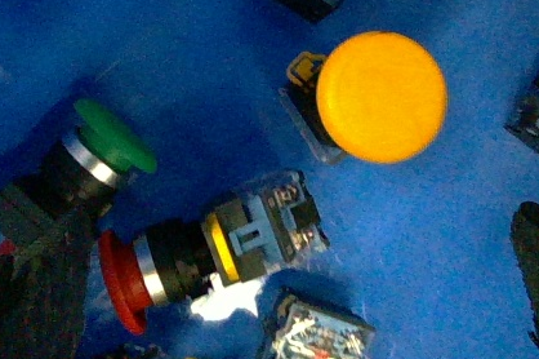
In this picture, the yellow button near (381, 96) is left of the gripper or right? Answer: Hmm, right.
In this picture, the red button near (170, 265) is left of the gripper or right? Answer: Hmm, left.
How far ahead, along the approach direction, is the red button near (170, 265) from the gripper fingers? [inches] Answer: Around 1.8 in to go.
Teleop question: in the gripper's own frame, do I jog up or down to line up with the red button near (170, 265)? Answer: Go down.
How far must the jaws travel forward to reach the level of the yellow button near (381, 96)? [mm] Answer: About 49 mm along the axis.
